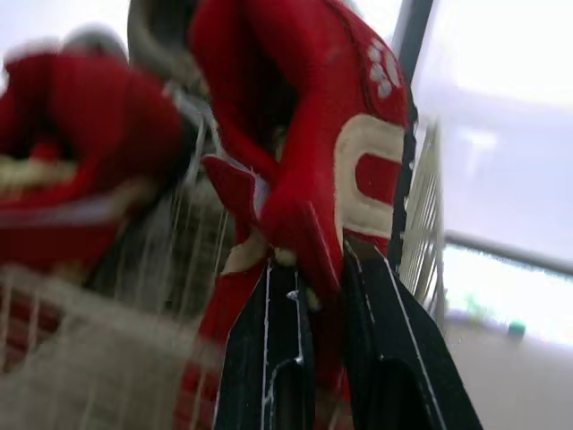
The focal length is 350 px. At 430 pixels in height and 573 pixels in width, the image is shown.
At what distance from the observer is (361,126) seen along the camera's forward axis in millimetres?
101

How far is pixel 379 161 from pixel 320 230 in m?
0.045

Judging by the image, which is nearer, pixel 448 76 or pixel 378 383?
pixel 378 383

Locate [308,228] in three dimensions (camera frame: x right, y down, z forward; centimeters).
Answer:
(0.5, 0.2, 7.3)

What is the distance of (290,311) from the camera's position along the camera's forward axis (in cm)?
6.7

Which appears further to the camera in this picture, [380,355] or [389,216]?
[389,216]

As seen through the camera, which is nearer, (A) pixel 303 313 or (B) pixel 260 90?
(A) pixel 303 313

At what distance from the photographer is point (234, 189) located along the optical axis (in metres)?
0.101

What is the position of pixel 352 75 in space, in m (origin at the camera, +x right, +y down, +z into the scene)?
(0.018, -0.039, 0.098)

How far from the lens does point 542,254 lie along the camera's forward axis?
0.740 metres

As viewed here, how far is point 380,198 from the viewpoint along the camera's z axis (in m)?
0.109

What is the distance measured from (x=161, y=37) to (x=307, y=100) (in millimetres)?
217

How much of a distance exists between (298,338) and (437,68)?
2.807ft

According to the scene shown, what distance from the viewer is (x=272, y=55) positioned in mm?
97

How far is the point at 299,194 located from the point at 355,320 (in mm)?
27

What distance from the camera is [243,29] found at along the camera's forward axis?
9.7cm

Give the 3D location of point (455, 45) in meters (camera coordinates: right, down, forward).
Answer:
(0.366, -0.372, 0.752)

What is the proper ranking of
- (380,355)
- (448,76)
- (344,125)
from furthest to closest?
1. (448,76)
2. (344,125)
3. (380,355)

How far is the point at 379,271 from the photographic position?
2.90 inches

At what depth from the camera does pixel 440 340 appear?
0.064 m

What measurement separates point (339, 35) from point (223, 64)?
0.033 metres

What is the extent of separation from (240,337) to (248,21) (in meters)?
0.082

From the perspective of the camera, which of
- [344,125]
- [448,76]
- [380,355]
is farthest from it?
[448,76]
